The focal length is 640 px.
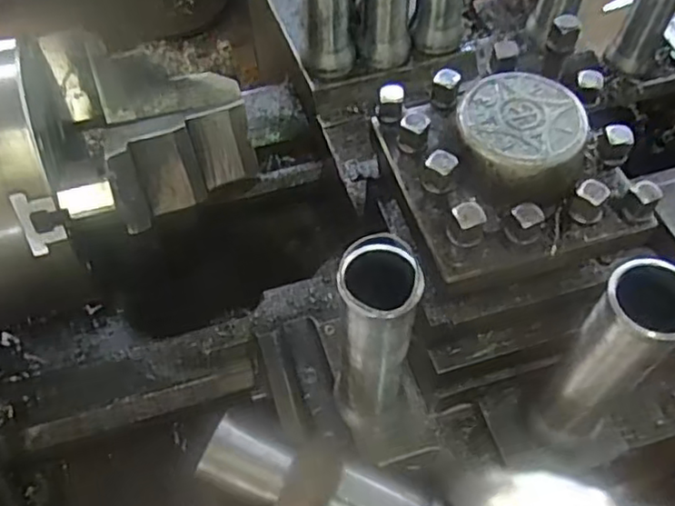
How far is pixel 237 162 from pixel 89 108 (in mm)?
124

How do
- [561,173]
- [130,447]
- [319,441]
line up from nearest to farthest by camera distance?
[561,173] < [319,441] < [130,447]

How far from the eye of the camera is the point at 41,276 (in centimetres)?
44.5

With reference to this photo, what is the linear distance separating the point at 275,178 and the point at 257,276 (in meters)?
0.129

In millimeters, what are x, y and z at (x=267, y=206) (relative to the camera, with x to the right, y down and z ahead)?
(-83, -53, 752)

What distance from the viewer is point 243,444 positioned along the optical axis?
38.6cm

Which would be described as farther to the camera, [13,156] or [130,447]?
[130,447]

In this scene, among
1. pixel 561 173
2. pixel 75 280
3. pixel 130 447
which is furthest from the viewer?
pixel 130 447

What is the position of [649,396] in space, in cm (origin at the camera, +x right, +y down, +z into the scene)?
(25.8, 12.0, 53.4)

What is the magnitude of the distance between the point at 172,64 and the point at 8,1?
1207mm

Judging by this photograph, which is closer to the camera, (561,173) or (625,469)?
(561,173)

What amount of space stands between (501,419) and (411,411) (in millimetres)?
73

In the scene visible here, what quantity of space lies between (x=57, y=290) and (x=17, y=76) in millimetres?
148

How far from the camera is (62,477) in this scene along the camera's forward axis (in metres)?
0.592

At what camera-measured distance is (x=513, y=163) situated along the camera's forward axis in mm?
401

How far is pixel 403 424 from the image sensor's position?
522mm

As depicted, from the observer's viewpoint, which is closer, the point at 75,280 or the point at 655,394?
the point at 75,280

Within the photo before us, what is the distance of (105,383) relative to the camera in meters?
0.563

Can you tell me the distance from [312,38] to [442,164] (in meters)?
0.312

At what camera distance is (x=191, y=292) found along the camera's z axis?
2.488 feet

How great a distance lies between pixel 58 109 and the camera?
50.0cm

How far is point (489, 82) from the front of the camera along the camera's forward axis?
438 millimetres

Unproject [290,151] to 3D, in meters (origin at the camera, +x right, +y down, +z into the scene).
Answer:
(-0.054, -0.112, 0.720)
